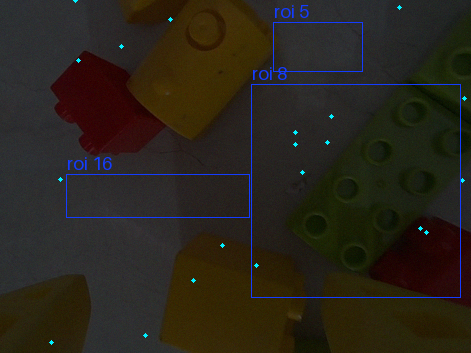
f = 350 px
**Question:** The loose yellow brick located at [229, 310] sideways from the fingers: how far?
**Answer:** 0.8 cm right

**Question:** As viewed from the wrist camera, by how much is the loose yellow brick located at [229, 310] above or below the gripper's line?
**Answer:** 1.8 cm down

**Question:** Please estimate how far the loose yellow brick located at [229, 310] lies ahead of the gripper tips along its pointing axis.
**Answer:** approximately 1.0 cm

